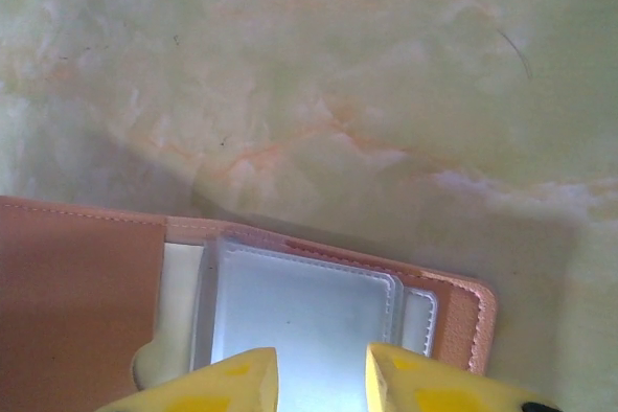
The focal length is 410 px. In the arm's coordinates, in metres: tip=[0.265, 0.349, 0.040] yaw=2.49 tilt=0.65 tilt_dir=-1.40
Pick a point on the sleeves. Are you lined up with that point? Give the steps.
Sleeves: at (311, 314)
Where the gripper would land if lowered straight down: (352, 341)
Error right in the image: about -0.011 m
Error up in the image: about 0.007 m
Image right, in the arm's axes = (cos(yaw), sin(yaw)) = (cos(2.49), sin(2.49)) = (-0.795, 0.606)
Image up, in the arm's axes = (-sin(yaw), cos(yaw)) = (-0.606, -0.795)
Move = error right * image right + error up * image up = -0.011 * (-0.795, 0.606) + 0.007 * (-0.606, -0.795) = (0.005, -0.012) m
Target = tip + move = (0.265, 0.349) + (0.005, -0.012) = (0.270, 0.337) m
Distance to move = sqrt(0.005^2 + (-0.012)^2) = 0.013 m
Lined up (within 0.02 m)? 0.013 < 0.02, so yes
